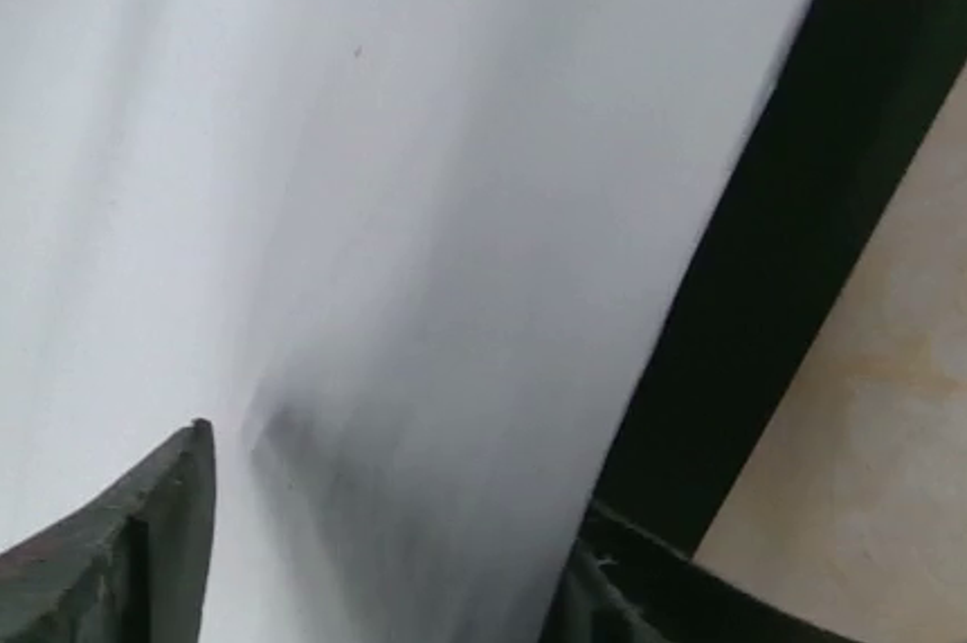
How far should the hand move laterally to line up with the paper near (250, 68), in mm? left 16
